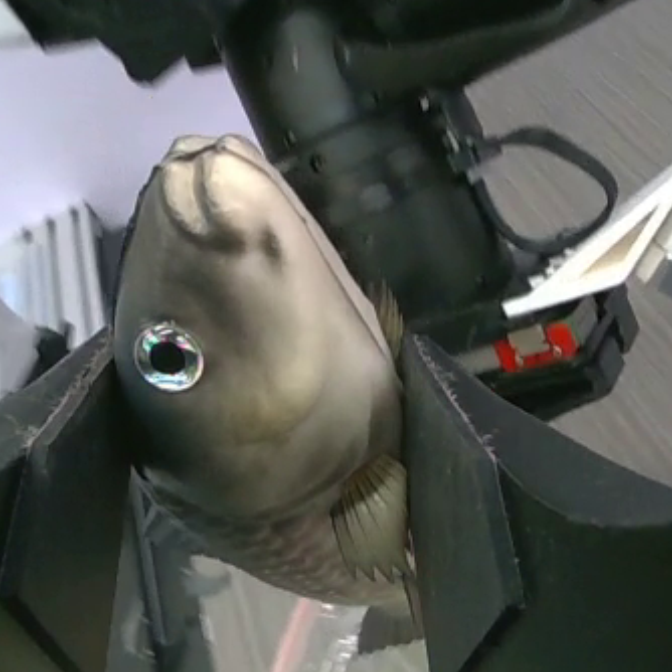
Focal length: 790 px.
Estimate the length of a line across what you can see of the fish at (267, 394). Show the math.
Actual size ≈ 4.6 cm
Edges: (128, 403), (401, 387)
Size in the image = √((401 − 128)² + (403 − 387)²) = 273 px
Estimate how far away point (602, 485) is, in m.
0.078
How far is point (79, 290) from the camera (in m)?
0.784
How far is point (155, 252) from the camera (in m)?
0.114
